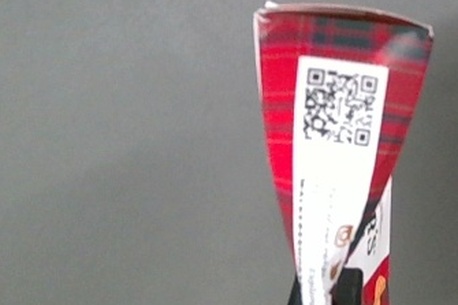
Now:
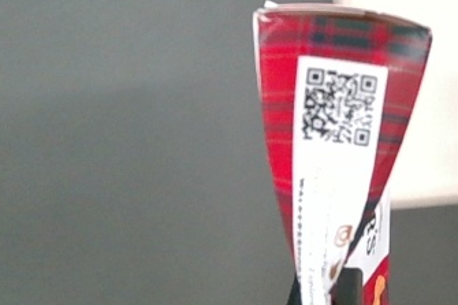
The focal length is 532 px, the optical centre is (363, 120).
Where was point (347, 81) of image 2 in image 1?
moved
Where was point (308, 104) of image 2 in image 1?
moved
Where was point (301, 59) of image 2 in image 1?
moved
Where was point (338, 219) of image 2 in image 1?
moved
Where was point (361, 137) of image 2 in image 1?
moved
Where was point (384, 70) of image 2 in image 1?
moved
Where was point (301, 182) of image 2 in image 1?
moved
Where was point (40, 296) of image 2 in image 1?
[420, 183]
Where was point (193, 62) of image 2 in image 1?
out of view
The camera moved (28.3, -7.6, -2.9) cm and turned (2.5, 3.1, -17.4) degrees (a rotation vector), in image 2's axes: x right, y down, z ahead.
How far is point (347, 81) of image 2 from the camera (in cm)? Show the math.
Match in image 1: it moved, so can't triangulate
Estimated depth ≈ 11.3 cm
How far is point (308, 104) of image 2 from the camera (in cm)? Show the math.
Match in image 1: it moved, so can't triangulate
Estimated depth ≈ 11.3 cm
